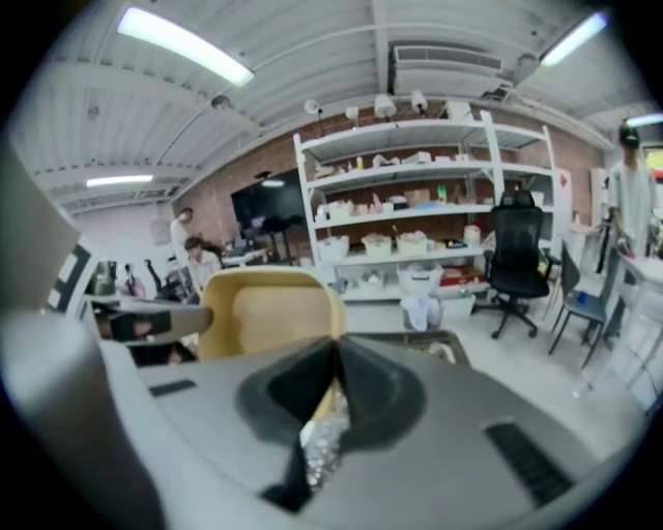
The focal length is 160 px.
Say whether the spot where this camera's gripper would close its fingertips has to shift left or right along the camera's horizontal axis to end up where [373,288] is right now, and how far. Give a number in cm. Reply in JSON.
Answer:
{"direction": "right", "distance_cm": 40.4}

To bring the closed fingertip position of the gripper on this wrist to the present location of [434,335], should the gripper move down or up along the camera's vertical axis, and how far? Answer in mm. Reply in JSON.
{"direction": "down", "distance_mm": 188}

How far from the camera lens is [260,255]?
232.6cm

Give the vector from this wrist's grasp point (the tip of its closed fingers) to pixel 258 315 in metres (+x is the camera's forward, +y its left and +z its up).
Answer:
(0.067, 0.089, -0.016)

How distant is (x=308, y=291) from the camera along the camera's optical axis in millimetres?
154

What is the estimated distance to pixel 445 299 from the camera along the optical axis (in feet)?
4.246

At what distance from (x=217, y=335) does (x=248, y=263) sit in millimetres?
3000

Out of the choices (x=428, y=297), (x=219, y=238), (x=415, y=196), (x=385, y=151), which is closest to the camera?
(x=428, y=297)

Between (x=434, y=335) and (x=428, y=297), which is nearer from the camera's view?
(x=434, y=335)

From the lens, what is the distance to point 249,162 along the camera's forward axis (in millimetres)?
2203

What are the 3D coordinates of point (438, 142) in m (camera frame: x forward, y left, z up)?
(1.406, -1.236, 1.420)

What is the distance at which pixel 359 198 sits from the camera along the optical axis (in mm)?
1951

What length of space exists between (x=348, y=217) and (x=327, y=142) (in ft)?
2.603

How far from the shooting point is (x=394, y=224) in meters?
1.929

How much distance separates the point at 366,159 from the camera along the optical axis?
1.782 metres

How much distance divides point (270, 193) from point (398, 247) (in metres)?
1.642

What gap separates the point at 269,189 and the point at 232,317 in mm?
1981

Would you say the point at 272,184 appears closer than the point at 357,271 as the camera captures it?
Yes

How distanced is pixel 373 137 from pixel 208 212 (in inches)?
135.24

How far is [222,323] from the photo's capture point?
0.159m

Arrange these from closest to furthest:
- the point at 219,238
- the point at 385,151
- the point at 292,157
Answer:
the point at 385,151
the point at 292,157
the point at 219,238

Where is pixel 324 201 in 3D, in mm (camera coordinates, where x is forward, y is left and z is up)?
(2058, 161, 803)

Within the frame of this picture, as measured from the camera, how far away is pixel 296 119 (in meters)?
1.690

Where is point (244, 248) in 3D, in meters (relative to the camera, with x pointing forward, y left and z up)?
(2.252, 1.451, 0.168)

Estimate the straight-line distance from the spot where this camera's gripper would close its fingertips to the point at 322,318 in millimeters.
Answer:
39

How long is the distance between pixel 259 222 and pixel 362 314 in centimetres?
175.1

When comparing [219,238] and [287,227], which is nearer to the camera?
[287,227]
